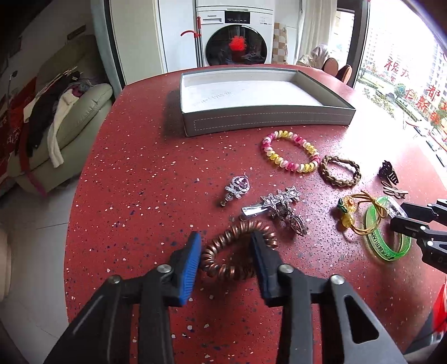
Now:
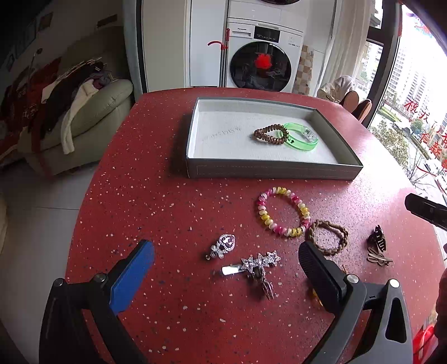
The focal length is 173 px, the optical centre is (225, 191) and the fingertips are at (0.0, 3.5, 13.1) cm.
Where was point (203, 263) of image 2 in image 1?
[218, 212]
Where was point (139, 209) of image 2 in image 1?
[139, 175]
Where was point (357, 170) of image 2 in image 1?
[351, 114]
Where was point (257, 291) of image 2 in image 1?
[287, 232]
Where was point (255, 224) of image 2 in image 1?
[266, 165]
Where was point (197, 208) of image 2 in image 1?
[201, 160]
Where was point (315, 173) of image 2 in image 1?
[312, 117]
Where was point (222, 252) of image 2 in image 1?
[238, 193]
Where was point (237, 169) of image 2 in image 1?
[234, 118]
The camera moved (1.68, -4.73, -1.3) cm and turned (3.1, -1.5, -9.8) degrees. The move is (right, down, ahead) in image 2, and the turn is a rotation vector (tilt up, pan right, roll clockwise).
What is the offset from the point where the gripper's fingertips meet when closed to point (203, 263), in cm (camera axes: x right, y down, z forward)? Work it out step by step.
Same point in image 1: (218, 212)
Lens distortion: too large to triangulate
Depth ≈ 16.1 cm
Right of the camera ≈ -2.2 cm
Down from the camera ≈ 7.2 cm
From the fingertips = (right, down, depth) - fingertips = (-2.2, 7.2, 16.1) - (0.0, 3.5, 13.1) = (-2.2, 3.7, 3.0) cm
Between the fingers? no
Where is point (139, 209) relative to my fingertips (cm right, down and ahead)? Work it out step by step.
Same point in image 1: (139, 175)
Lens distortion: too large to triangulate
Depth ≈ 19.7 cm
Right of the camera ≈ -10.7 cm
Down from the camera ≈ 2.2 cm
From the fingertips = (right, down, depth) - fingertips = (-10.7, 2.2, 19.7) - (0.0, 3.5, 13.1) = (-10.7, -1.3, 6.6) cm
Between the fingers? no
